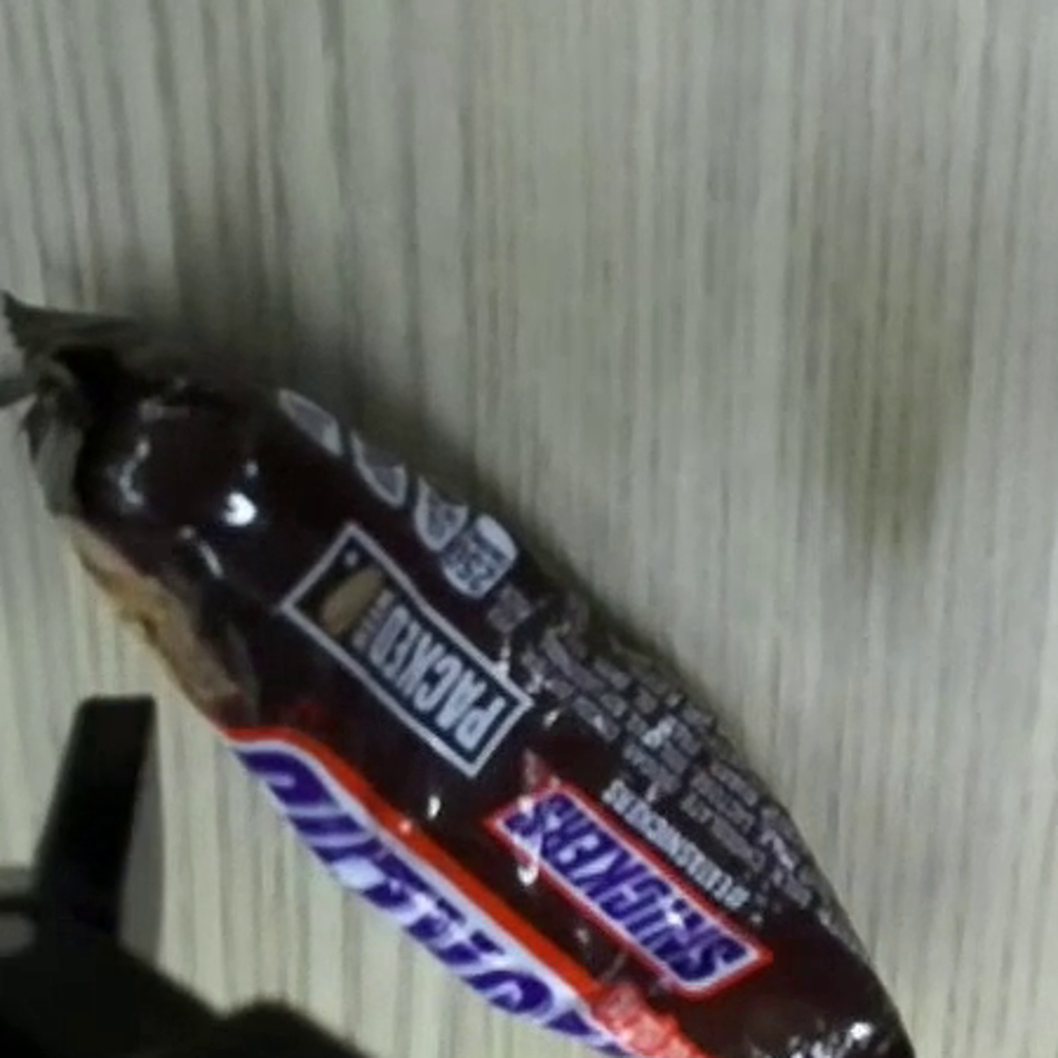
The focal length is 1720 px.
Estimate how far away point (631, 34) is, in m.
0.164
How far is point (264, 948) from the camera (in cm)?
21.2
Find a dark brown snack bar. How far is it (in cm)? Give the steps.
Location: (499, 772)
Edges: (317, 856), (563, 581)
Span in pixels = √((563 - 317)² + (856 - 581)²) = 369 px
Physical span ≈ 3.8 cm
Depth = focal length · physical span / span in pixels = 1720 · 3.8 / 369 = 17.7 cm
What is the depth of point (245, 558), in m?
0.158
